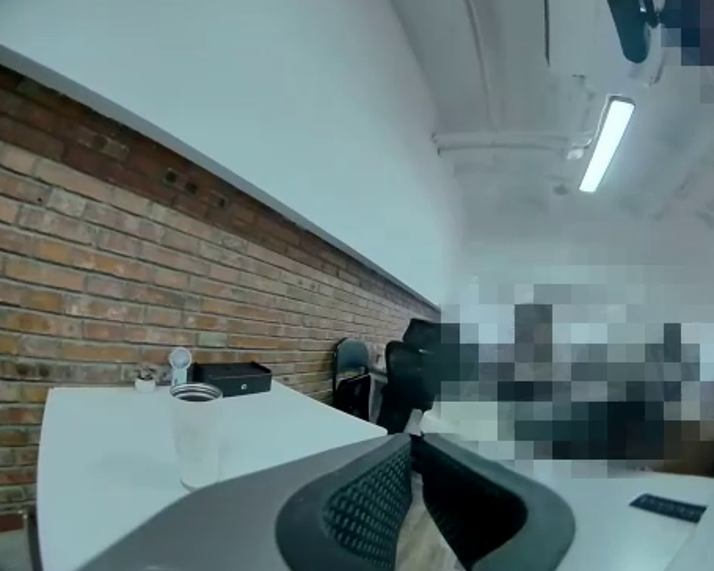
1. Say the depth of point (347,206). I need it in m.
It's roughly 1.135 meters from the lens.
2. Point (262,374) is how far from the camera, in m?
Roughly 0.814 meters.
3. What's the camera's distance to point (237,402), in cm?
Its depth is about 67.7 centimeters.
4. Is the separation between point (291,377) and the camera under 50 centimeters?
no
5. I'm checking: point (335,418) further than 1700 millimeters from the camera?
no
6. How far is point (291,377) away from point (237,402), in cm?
approx 43.1 centimeters
